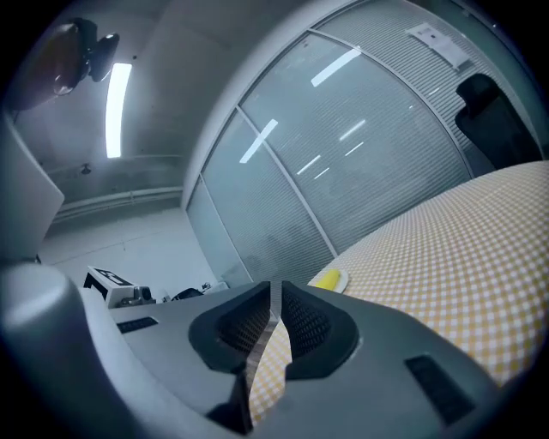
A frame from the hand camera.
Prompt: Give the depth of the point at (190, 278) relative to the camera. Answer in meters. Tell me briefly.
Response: About 1.92 m from the camera.

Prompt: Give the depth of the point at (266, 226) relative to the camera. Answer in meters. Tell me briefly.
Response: About 1.20 m from the camera.

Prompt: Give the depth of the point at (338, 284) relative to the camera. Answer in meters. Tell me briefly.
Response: About 0.38 m from the camera.

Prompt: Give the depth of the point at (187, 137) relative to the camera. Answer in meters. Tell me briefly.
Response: About 1.80 m from the camera.

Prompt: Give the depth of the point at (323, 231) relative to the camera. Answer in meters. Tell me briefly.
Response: About 0.90 m from the camera.

